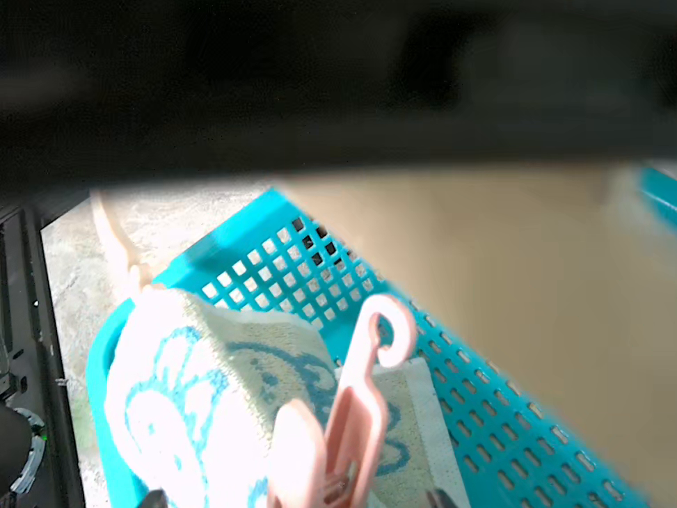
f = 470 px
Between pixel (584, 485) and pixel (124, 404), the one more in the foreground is pixel (124, 404).
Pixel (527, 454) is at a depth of 26.6cm.
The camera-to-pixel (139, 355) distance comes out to 16.3cm.
